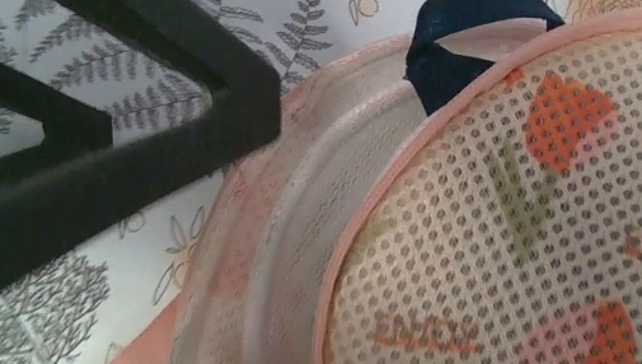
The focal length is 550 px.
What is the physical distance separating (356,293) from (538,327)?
38 millimetres

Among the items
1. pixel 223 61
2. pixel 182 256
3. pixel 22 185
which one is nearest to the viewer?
pixel 22 185

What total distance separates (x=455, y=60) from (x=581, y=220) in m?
0.05

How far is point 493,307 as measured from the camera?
0.362 ft

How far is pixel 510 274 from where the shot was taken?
11.0 centimetres

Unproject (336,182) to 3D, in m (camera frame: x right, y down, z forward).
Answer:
(0.004, 0.000, 0.137)

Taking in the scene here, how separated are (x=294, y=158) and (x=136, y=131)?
0.06 m

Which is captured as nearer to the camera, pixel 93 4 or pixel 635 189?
pixel 93 4

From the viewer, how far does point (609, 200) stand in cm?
11.1

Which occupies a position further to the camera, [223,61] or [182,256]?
[182,256]

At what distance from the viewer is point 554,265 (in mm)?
110

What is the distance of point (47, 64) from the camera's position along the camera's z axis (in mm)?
186

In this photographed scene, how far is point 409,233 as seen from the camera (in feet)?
0.38

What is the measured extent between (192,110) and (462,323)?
0.11 meters

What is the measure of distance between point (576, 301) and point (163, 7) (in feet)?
0.31

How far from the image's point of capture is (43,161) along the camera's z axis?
157 millimetres

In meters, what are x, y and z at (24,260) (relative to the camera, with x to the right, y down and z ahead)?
(-0.036, 0.010, 0.068)

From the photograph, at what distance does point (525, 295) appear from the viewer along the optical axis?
0.11 meters

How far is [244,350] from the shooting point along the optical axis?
0.432 ft

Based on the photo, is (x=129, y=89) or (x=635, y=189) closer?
(x=635, y=189)

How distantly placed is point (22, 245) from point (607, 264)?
104 millimetres

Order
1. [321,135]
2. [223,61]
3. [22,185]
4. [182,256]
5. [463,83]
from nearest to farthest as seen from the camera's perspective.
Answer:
[22,185] < [223,61] < [463,83] < [321,135] < [182,256]

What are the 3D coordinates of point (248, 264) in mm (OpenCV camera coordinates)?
(-18, 21, 137)
